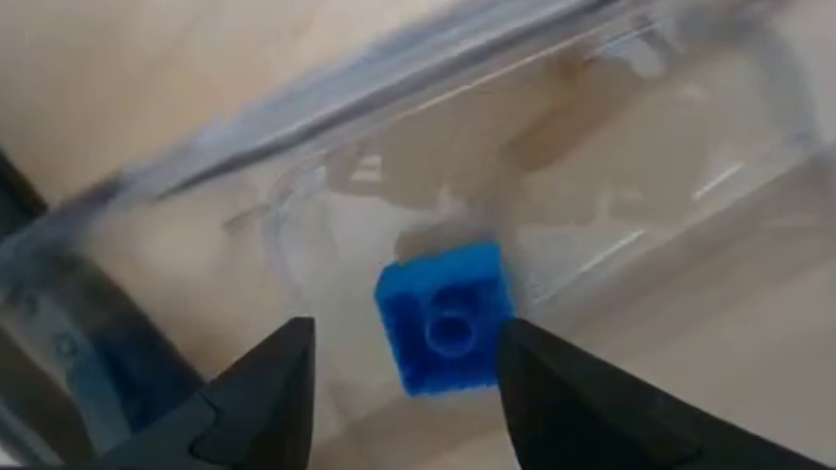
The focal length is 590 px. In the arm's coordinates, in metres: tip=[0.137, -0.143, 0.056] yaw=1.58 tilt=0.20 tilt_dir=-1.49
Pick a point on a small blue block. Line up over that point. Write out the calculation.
Small blue block: at (443, 301)
Where the gripper would land: (427, 230)
Error right in the picture ~ 0.007 m
Error up in the picture ~ -0.009 m
Picture right, in the arm's axes = (cos(yaw), sin(yaw)) = (cos(1.58), sin(1.58)) = (-0.009, 1.000)
Picture up, in the arm's axes = (-sin(yaw), cos(yaw)) = (-1.000, -0.009)
Move = error right * picture right + error up * picture up = 0.007 * (-0.009, 1.000) + (-0.009) * (-1.000, -0.009) = (0.009, 0.007) m
Target = tip + move = (0.137, -0.143) + (0.009, 0.007) = (0.146, -0.136) m
Length of the move = sqrt(0.009**2 + 0.007**2) = 0.011 m
Already lined up (within 0.02 m)? 0.011 < 0.02, so yes
